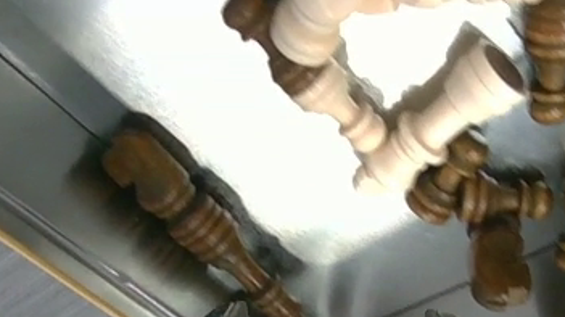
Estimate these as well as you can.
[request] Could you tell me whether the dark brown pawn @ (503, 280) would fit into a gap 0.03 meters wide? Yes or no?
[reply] yes
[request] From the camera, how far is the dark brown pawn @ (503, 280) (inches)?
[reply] Roughly 7.6 inches from the viewpoint.
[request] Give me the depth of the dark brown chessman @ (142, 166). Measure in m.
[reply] About 0.200 meters from the camera.
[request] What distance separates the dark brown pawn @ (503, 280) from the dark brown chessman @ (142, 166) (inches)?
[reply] I get 4.2 inches.
